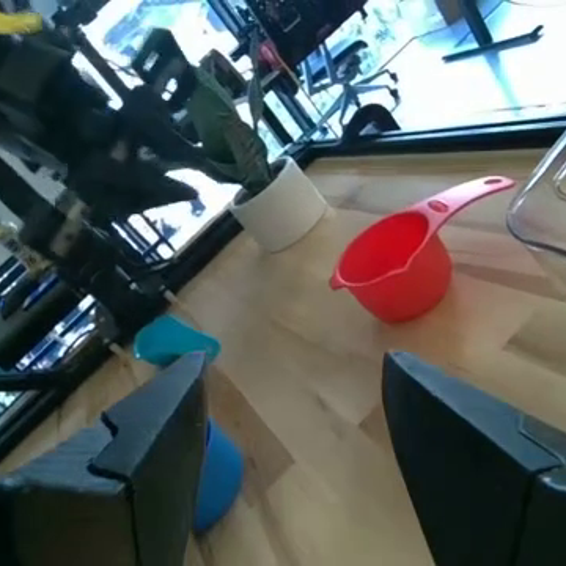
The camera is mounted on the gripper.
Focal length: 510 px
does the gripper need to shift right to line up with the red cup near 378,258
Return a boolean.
true
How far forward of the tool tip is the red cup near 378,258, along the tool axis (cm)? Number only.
28.4
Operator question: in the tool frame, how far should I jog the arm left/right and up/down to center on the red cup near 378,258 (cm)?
8.7 to the right, 6.5 down
